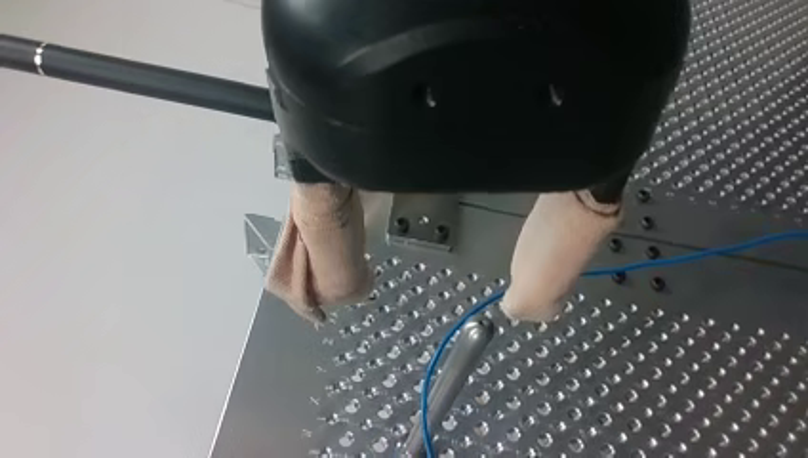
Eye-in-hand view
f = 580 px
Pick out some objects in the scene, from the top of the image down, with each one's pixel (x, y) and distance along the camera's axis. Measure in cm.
black pole: [20, 54], 51.8 cm
metal bracket: [414, 220], 43.9 cm
silver metal rod: [471, 340], 21.8 cm

